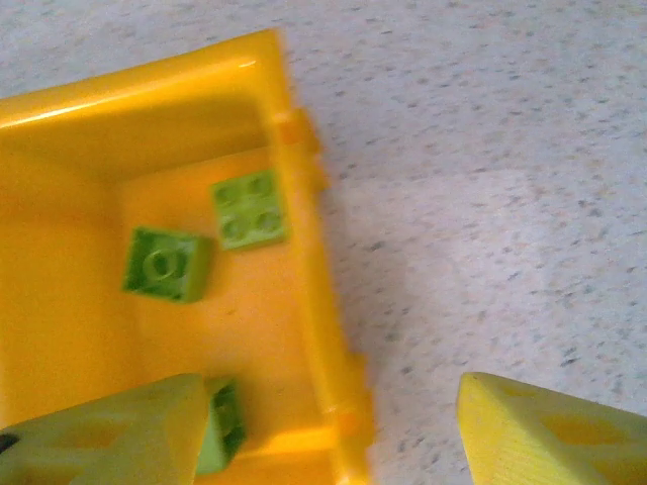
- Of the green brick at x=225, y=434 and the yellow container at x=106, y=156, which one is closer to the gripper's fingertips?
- the green brick
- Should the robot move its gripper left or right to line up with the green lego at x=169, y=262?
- left
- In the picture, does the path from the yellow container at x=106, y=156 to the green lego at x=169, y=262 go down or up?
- down
